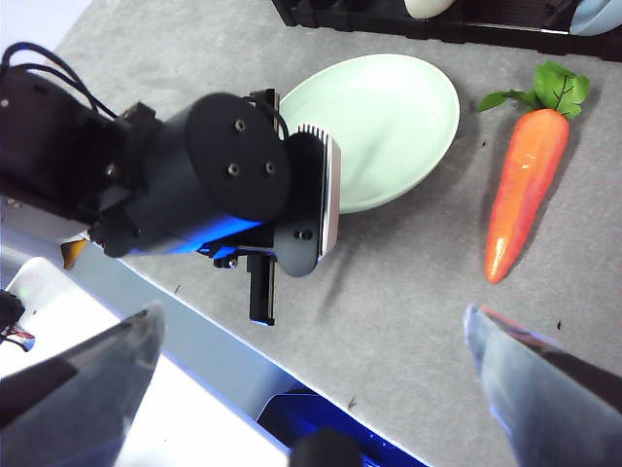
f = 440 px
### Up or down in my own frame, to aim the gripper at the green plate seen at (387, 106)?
up

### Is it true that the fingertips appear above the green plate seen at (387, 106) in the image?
no

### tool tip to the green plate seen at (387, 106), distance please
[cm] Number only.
34.4

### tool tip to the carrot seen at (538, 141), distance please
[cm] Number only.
27.4

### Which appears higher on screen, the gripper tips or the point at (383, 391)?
the gripper tips

